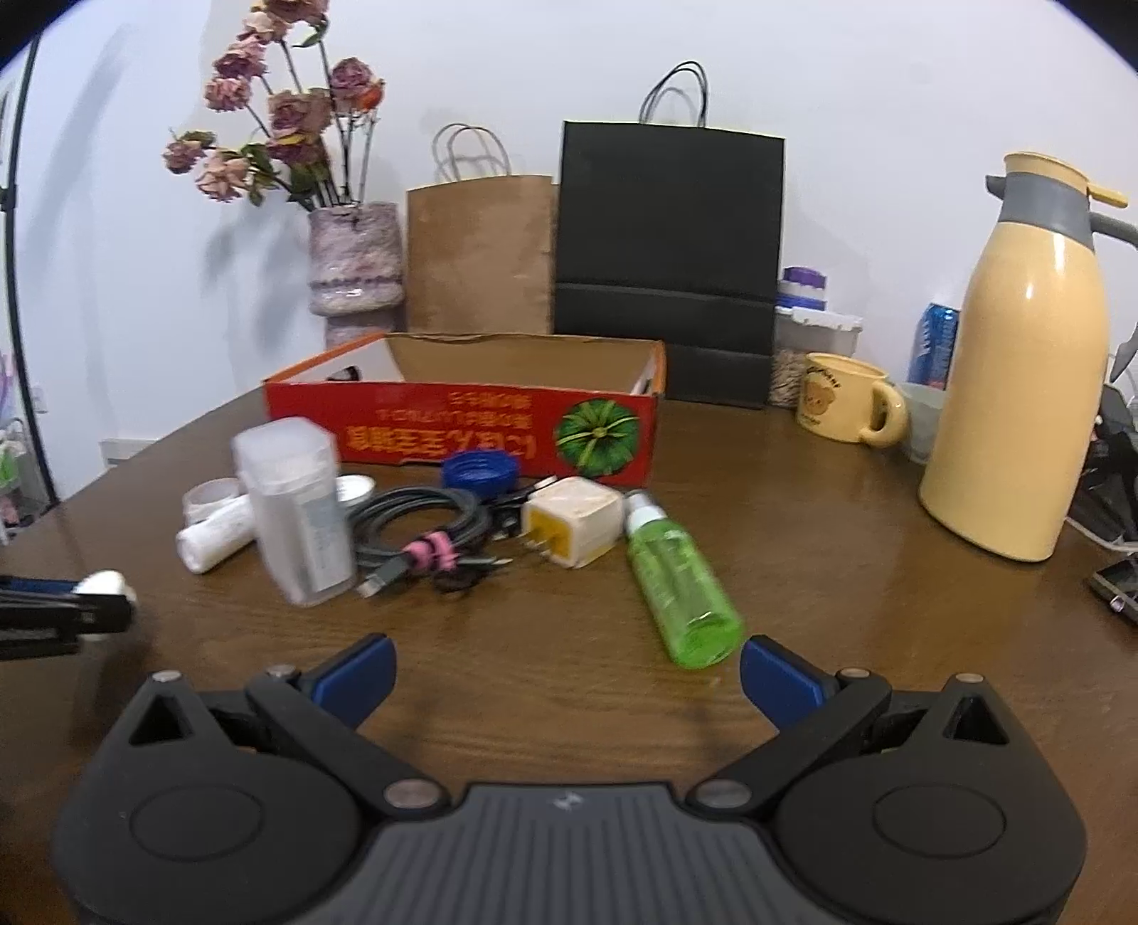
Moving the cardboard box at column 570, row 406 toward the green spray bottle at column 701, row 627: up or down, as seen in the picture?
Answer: down
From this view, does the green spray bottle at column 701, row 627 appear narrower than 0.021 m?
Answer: No
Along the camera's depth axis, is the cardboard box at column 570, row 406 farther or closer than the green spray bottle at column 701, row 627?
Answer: farther
